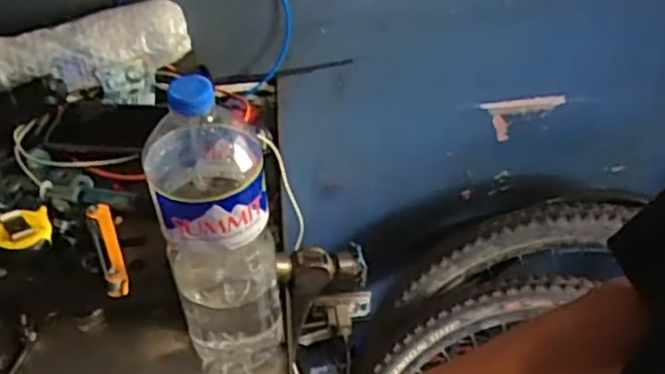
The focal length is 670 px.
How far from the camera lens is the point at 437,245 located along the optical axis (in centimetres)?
127.0

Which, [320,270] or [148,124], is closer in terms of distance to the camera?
[320,270]

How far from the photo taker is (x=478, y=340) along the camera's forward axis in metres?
1.12

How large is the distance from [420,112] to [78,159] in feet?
1.68

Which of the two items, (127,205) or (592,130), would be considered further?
(592,130)

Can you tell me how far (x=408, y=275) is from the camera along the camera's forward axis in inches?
52.28

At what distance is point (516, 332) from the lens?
1.501 ft

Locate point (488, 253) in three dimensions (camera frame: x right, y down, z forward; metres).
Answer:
(0.249, 0.106, 1.075)

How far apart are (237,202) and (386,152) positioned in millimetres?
622

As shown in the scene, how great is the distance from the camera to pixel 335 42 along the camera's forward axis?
0.95 m

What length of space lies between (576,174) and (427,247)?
0.978 ft

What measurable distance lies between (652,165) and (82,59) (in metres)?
0.93

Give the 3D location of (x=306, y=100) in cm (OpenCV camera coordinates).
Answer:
(-3.9, -12.8, 99.6)

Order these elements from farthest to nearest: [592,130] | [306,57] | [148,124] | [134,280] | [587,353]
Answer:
1. [592,130]
2. [306,57]
3. [148,124]
4. [134,280]
5. [587,353]

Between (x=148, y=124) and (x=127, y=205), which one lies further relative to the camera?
(x=148, y=124)

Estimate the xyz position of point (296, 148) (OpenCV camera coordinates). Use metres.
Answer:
(-0.057, -0.060, 1.057)

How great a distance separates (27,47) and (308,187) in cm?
48.9

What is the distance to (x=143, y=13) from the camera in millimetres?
810

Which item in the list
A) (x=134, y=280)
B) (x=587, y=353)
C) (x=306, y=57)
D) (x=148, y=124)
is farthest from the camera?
(x=306, y=57)

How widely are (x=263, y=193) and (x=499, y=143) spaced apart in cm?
66.1

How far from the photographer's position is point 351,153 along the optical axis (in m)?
1.09

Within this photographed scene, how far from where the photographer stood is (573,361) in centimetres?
43.0

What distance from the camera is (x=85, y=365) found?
0.66m
